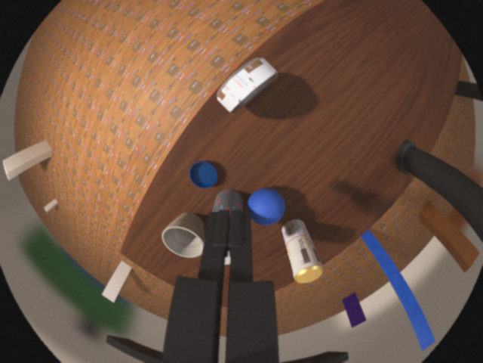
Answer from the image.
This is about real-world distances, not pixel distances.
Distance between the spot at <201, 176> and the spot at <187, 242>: 15.7 centimetres
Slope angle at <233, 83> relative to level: 20 degrees
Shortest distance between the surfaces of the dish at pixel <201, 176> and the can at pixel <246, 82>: 9.5 centimetres
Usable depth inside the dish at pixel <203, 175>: 1.1 centimetres
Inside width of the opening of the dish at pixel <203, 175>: 4.9 centimetres
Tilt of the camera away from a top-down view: 25 degrees
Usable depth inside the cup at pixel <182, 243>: 5.9 centimetres
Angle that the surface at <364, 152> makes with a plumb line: 90 degrees
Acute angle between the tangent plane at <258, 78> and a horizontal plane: 14 degrees
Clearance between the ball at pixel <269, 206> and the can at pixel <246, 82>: 13.1 centimetres
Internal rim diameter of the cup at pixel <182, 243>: 8.2 centimetres
